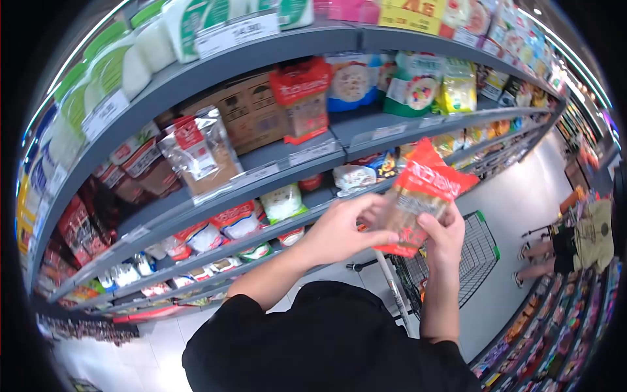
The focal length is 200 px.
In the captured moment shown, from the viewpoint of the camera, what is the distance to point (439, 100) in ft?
1.56

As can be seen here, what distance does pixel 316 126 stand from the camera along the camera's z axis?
1.387ft

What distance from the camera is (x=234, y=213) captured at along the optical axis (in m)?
0.51

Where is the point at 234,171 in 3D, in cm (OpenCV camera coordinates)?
(-18.4, -7.8, 38.0)

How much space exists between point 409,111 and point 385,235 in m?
0.41

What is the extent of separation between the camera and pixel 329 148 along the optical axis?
40.7cm

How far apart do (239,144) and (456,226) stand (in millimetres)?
463

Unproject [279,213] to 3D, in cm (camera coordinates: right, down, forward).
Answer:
(-13.6, 1.4, 62.3)

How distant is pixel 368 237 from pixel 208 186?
13.07 inches

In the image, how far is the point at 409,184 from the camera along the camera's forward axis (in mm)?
252

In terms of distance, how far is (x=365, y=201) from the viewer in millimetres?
292

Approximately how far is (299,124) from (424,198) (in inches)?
11.31

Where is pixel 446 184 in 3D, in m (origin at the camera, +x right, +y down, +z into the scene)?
(0.178, -0.036, 0.247)

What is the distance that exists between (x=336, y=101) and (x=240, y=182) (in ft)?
1.02

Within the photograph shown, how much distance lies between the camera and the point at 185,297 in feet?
3.38

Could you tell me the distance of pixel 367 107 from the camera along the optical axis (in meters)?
0.51

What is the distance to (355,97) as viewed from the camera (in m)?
0.45
